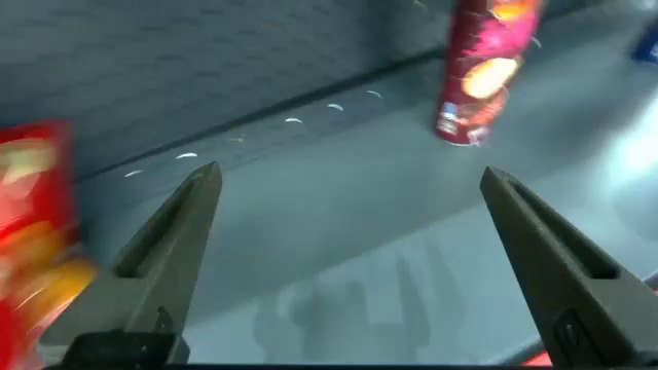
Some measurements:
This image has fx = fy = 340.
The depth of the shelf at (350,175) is 0.37m.
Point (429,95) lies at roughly 0.44m from the camera.
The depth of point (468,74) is 0.32m.
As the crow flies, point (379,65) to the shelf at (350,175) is 0.14m.
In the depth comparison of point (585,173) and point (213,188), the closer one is point (213,188).
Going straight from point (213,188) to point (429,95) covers 0.39m.
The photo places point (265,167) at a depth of 0.39m.
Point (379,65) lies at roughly 0.40m from the camera.
